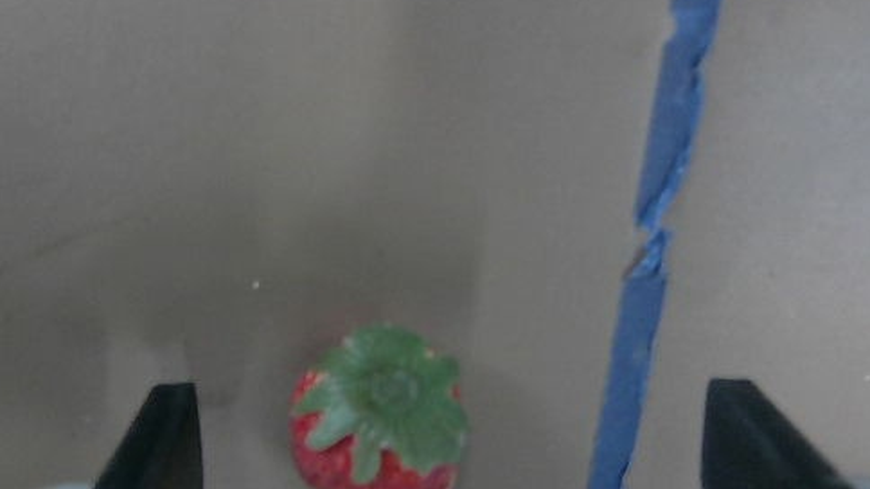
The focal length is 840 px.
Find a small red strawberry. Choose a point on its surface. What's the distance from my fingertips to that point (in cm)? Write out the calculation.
Where the fingertips would meet: pixel (448, 404), depth ~ 15.9 cm
Small red strawberry: pixel (376, 414), depth ~ 13.5 cm
Ahead = object depth - fingertip depth = 13.5 - 15.9 = -2.4 cm
Right of the fingertips ~ -1.3 cm
Down from the fingertips ~ -0.4 cm
Straight-line distance = sqrt(ahead**2 + right**2 + down**2) = sqrt((-2.4)**2 + (-1.3)**2 + (-0.4)**2) = 2.8 cm
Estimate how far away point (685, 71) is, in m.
0.154
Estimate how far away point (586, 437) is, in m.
0.182
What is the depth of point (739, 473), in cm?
12.9
